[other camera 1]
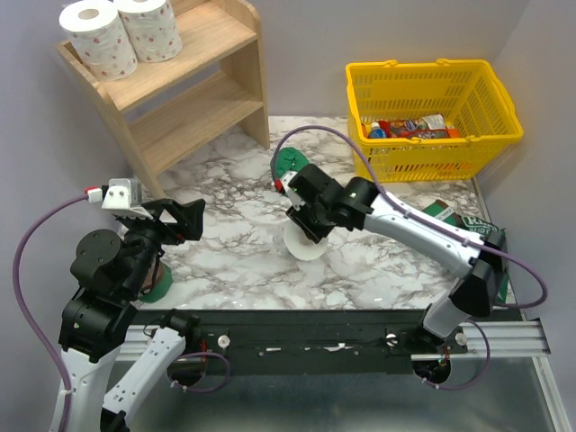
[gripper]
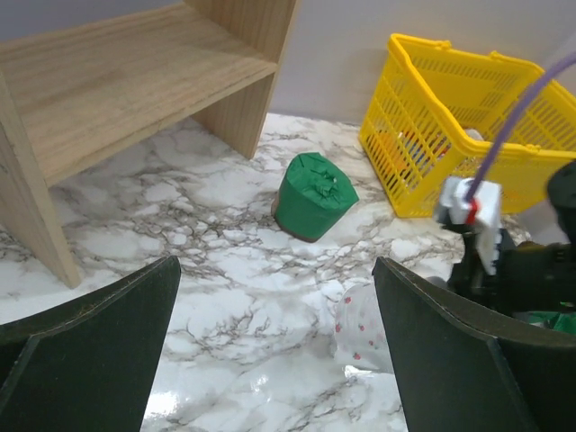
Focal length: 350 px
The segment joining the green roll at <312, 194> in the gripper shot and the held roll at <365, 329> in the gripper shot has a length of 22.7 centimeters.
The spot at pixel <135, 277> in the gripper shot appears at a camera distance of 11.7 centimeters.
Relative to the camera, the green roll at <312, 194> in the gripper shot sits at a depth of 54.5 centimeters.
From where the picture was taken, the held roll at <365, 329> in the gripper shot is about 39.1 centimeters away.
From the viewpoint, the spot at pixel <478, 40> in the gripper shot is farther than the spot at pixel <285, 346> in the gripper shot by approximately 26.6 centimeters.
